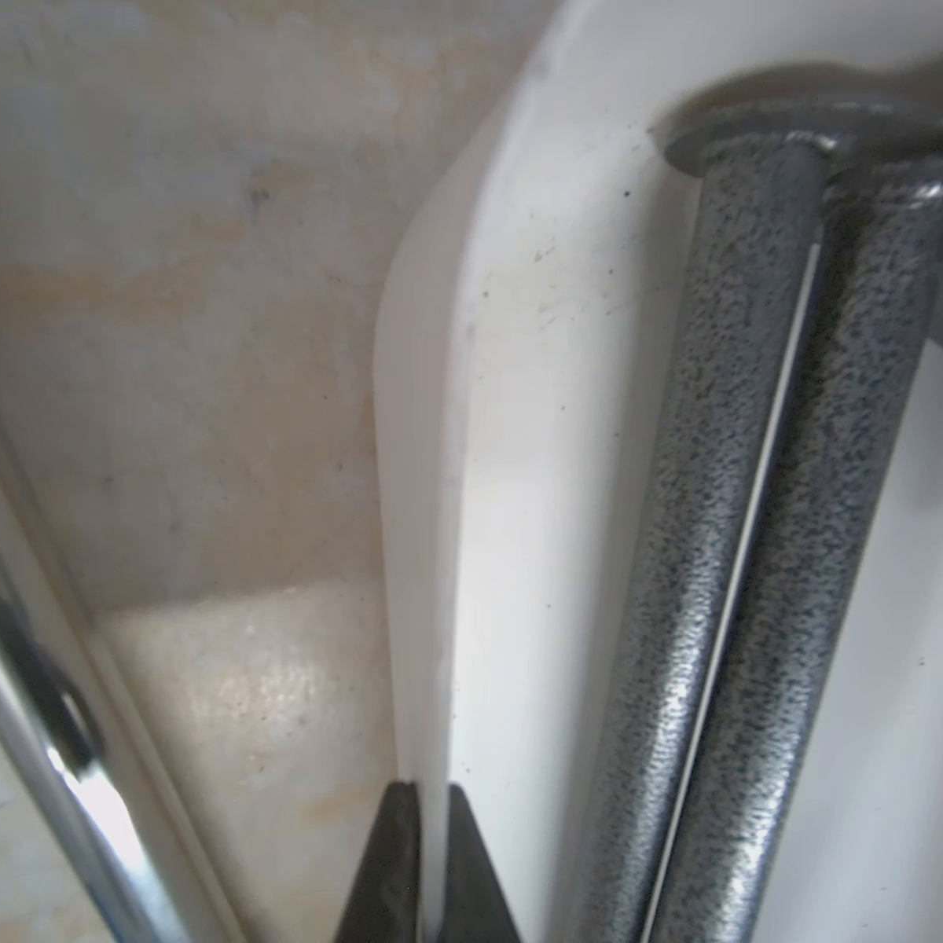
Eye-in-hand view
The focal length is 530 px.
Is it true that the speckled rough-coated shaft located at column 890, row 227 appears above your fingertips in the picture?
yes
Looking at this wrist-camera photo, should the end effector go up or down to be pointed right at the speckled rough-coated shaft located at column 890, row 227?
up
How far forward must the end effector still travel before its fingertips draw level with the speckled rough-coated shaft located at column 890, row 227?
1.4 inches
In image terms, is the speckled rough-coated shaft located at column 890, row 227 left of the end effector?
no
